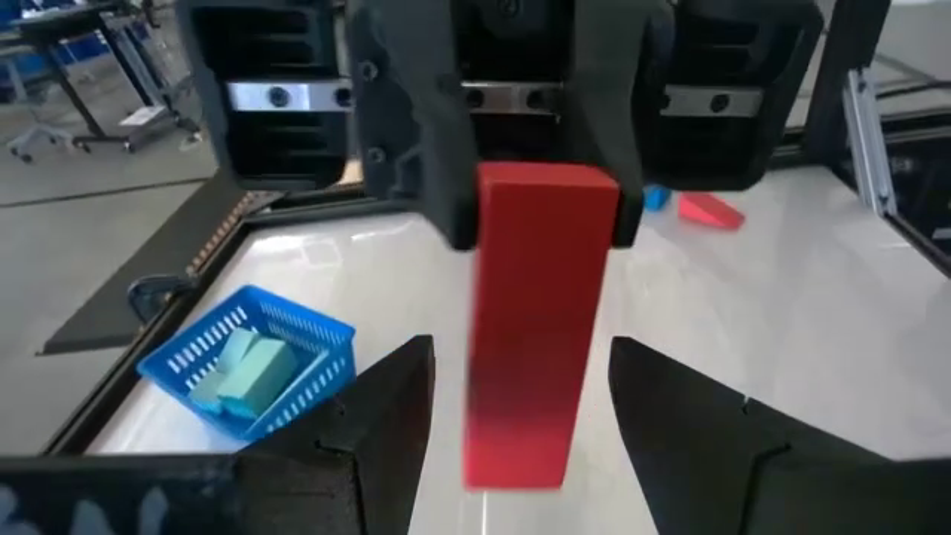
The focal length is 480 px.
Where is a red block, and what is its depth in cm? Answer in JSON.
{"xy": [546, 201], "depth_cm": 8.4}
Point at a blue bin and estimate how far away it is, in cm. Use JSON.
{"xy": [256, 311], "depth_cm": 45.6}
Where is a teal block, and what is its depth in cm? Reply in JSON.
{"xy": [259, 378], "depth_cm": 39.2}
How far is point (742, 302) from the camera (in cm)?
40.9
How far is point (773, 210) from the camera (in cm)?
49.8
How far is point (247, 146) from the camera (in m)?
0.154
